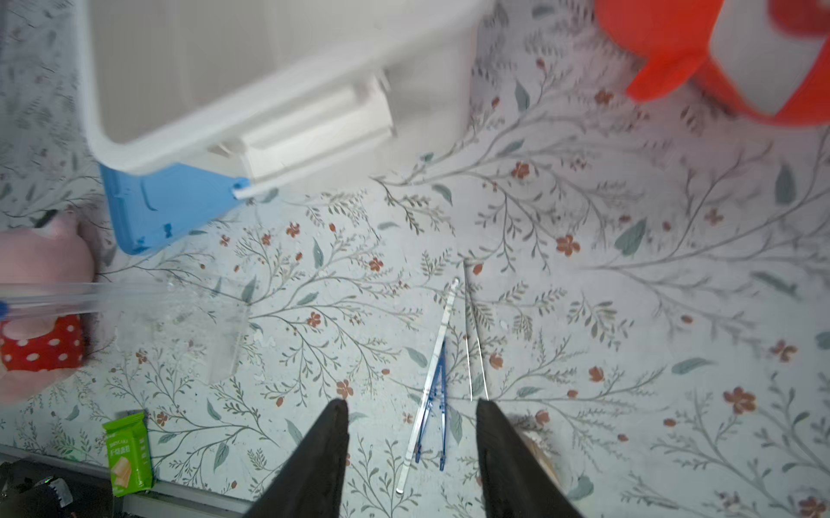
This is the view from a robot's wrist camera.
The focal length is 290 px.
If only the left half of the picture were kept, would the blue lid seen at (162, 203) be cropped out? no
After spinning the image half a turn, is the blue lid on the right-hand side? yes
The white bin seen at (260, 90) sits toward which compass direction, east or west, if this photo was taken with the camera level and looking north? west
